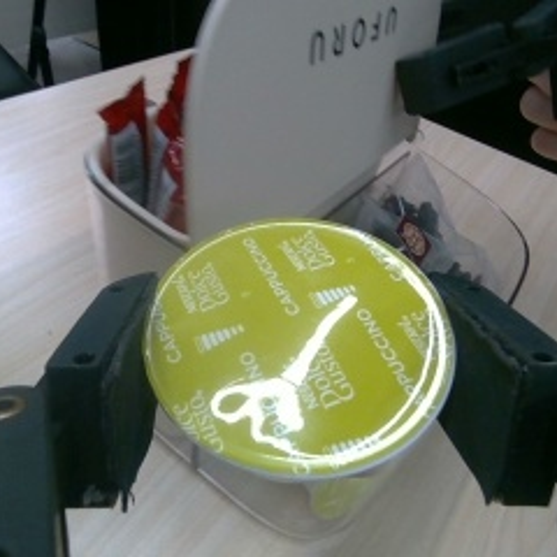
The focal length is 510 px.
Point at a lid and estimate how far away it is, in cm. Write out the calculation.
Position in the image: (298, 351)
Endpoints: (145, 350), (453, 350)
Size in the image = 453 - 145 = 308 px
Physical size: about 5.0 cm
Distance = focal length * physical size / size in the image = 510 * 5.0 / 308 = 8.3 cm
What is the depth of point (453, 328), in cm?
8.5
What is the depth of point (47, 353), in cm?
28.2
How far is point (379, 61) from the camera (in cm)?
19.1
